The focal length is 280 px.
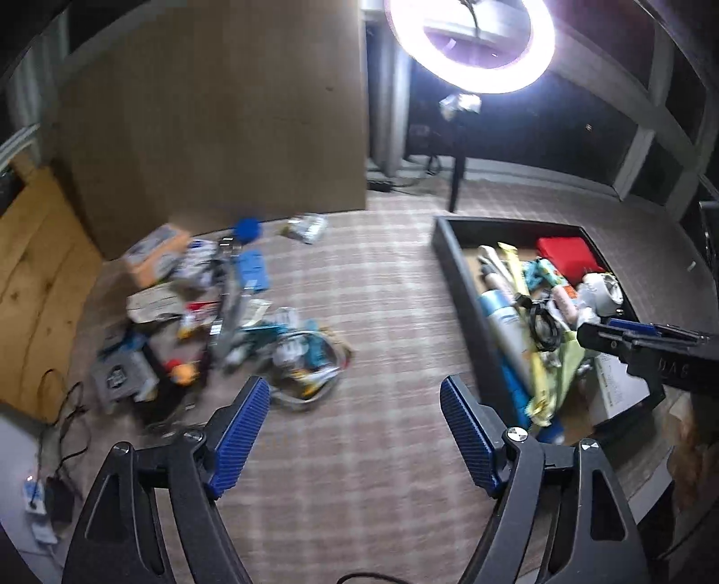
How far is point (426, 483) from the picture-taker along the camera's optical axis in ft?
0.71

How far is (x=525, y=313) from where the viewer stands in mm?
288

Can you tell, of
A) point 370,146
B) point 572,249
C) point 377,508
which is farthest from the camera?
point 370,146

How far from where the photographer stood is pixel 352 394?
274mm

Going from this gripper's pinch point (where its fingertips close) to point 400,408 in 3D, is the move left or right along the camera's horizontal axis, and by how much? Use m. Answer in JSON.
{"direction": "right", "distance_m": 0.046}

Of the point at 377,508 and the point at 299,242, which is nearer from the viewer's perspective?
the point at 377,508

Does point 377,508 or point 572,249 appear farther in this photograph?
point 572,249

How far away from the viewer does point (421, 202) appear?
45.6 cm

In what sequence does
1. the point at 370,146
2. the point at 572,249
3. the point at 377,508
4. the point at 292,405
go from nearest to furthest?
the point at 377,508, the point at 292,405, the point at 572,249, the point at 370,146

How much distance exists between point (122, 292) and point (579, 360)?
2.199 ft

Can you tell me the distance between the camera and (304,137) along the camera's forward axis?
34.2 centimetres

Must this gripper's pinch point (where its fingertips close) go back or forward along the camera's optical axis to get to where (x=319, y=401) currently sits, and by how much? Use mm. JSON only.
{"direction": "forward", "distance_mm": 140}

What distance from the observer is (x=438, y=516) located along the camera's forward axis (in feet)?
0.65

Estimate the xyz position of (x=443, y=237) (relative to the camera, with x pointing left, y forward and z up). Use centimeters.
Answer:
(-11.8, 35.1, 9.1)

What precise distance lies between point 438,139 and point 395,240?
0.27 m

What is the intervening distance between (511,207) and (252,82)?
1.631ft

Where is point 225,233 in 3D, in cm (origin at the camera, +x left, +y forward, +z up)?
(21.7, 41.7, 12.1)

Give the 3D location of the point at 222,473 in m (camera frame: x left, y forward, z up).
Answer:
(0.038, 0.062, -0.049)

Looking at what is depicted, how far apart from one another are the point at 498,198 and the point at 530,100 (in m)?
0.29

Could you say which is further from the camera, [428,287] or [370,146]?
[370,146]

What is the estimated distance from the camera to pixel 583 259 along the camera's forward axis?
0.33m

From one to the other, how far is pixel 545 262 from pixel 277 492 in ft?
1.48

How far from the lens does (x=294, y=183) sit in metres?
0.39

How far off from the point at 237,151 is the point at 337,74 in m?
0.18

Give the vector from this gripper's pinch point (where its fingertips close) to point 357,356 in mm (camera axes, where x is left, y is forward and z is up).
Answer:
(-3, 168, -21)

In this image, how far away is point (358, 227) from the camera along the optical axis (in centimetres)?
41.8

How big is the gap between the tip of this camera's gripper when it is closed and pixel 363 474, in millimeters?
158
